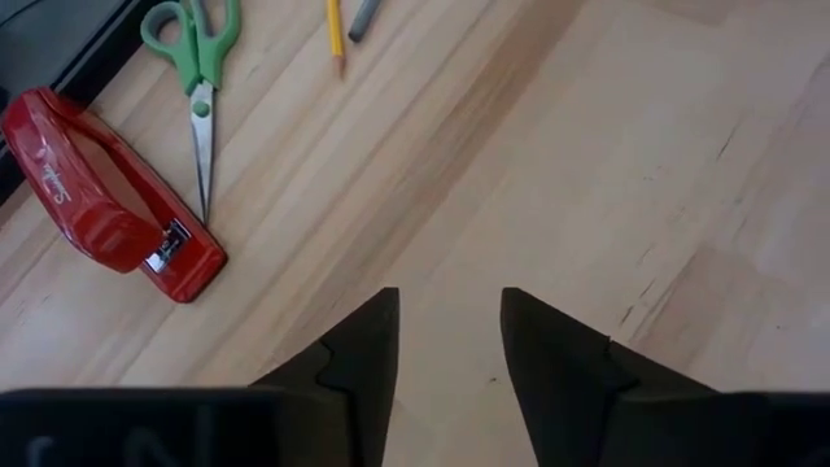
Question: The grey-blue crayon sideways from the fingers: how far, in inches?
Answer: 1.9 inches left.

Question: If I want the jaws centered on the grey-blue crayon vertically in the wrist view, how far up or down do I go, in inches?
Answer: 3.6 inches up.

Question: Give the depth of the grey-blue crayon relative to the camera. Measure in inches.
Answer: About 10.4 inches.

